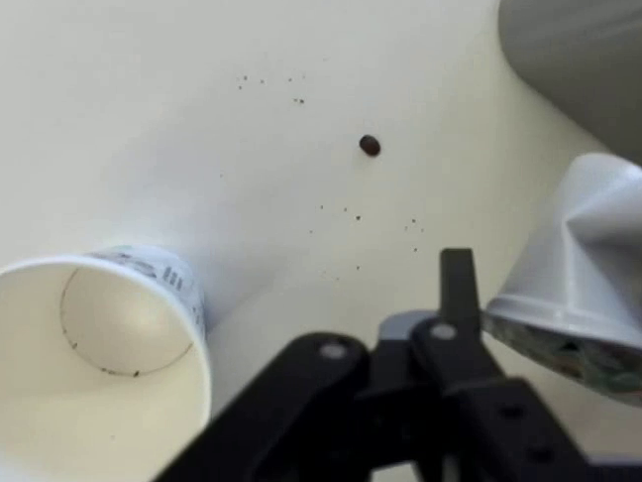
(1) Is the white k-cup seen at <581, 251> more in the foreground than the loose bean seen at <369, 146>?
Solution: Yes
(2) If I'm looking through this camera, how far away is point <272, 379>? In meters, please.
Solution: 0.114 m
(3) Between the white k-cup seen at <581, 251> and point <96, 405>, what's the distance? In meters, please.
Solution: 0.233 m
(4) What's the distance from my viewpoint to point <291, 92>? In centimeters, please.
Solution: 34.1 cm
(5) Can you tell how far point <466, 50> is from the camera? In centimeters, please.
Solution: 34.1 cm
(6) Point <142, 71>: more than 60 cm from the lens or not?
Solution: No
